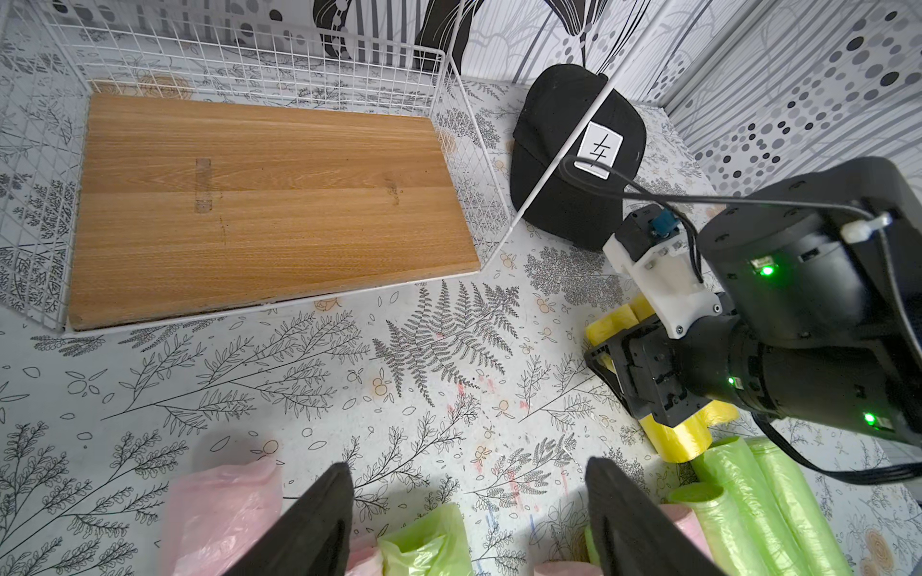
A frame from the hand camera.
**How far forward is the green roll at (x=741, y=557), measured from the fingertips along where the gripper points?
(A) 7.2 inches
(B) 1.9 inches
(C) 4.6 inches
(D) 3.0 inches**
(D) 3.0 inches

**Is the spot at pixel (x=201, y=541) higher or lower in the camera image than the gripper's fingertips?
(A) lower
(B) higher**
(A) lower

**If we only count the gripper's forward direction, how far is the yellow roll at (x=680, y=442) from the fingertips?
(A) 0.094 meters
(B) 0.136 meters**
(B) 0.136 meters

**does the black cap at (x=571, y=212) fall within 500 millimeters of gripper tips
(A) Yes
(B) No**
(A) Yes

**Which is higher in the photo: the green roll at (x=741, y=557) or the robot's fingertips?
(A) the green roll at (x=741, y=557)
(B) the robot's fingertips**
(B) the robot's fingertips

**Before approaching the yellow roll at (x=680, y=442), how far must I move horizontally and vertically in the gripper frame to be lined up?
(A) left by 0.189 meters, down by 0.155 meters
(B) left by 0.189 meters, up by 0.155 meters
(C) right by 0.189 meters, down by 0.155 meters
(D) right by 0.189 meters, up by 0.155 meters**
(C) right by 0.189 meters, down by 0.155 meters

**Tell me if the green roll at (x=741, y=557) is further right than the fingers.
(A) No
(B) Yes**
(B) Yes

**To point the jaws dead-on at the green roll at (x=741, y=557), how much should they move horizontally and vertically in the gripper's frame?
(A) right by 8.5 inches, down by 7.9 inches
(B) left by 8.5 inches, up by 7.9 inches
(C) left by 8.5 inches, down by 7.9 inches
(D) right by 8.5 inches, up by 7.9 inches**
(A) right by 8.5 inches, down by 7.9 inches

